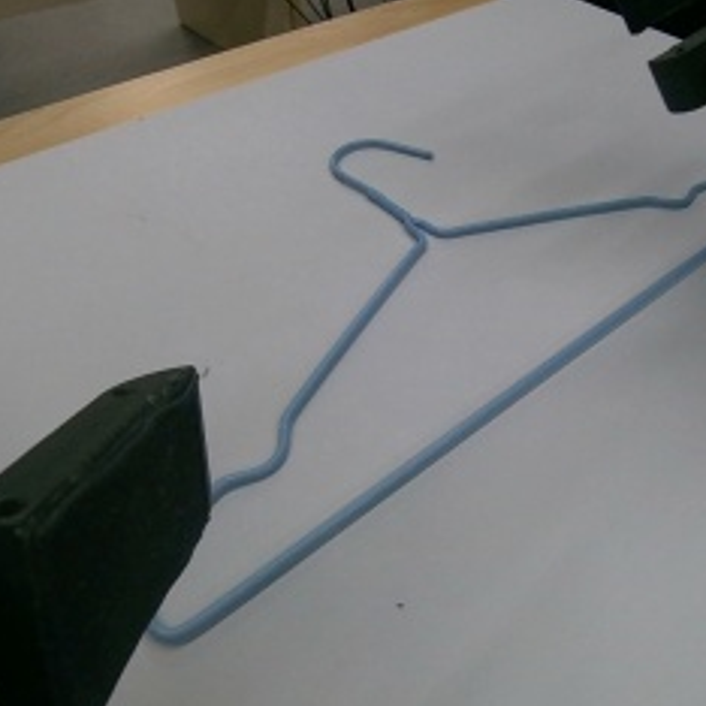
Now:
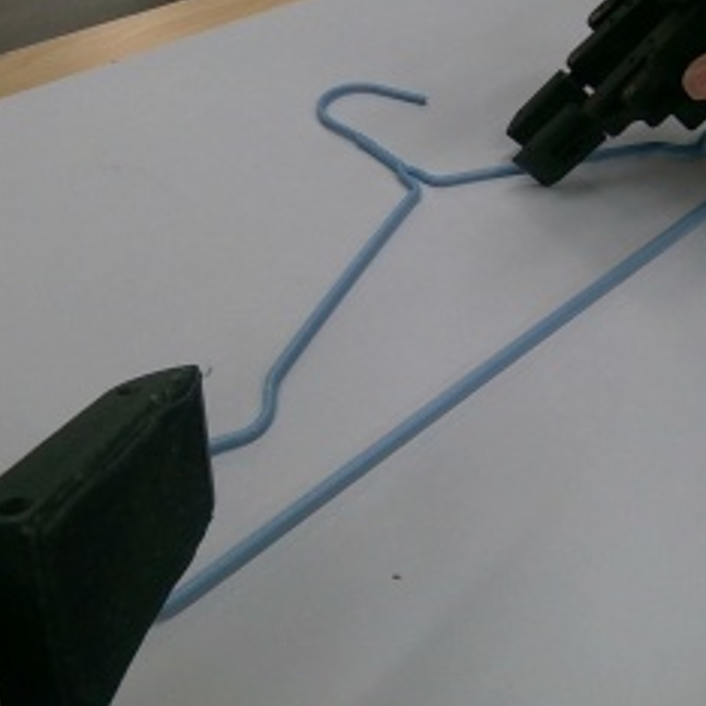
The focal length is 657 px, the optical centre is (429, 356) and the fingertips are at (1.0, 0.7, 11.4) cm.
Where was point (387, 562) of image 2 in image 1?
[393, 591]
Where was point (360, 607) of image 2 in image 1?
[365, 635]
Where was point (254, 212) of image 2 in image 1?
[271, 261]
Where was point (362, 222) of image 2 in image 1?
[372, 271]
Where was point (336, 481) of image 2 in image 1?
[346, 515]
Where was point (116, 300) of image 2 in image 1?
[140, 343]
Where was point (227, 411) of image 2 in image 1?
[242, 447]
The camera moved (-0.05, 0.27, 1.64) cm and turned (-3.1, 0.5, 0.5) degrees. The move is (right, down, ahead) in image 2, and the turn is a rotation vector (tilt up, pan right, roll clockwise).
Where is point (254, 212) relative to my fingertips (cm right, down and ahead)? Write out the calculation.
In image 1: (271, 261)
Lens distortion: small, but the point shifts too little to triangulate reliably
Depth by eye ≈ 30.3 cm
Right of the camera = (x - centre x) × depth / focal length = (254 - 429) × 30.3 / 657 = -8.1 cm
Down from the camera = (y - centre y) × depth / focal length = (212 - 356) × 30.3 / 657 = -6.6 cm
Offset = (right, down, depth) - fingertips = (-8.1, -6.6, 30.3) - (1.0, 0.7, 11.4) = (-9.1, -7.3, 18.9) cm
Between the fingers? no
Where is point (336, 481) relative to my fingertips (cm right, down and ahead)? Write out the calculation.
In image 1: (346, 515)
Lens distortion: small
Corrected for the turn = (346, 515) rotated by (3.1, -0.5, -0.5) degrees = (342, 479)
Disparity in x = 342 - 336 = 6 px, too small to triangulate
Depth by eye ≈ 21.8 cm
Right of the camera = (x - centre x) × depth / focal length = (336 - 429) × 21.8 / 657 = -3.1 cm
Down from the camera = (y - centre y) × depth / focal length = (481 - 356) × 21.8 / 657 = 4.1 cm
Offset = (right, down, depth) - fingertips = (-3.1, 4.1, 21.8) - (1.0, 0.7, 11.4) = (-4.1, 3.4, 10.4) cm
Between the fingers? no
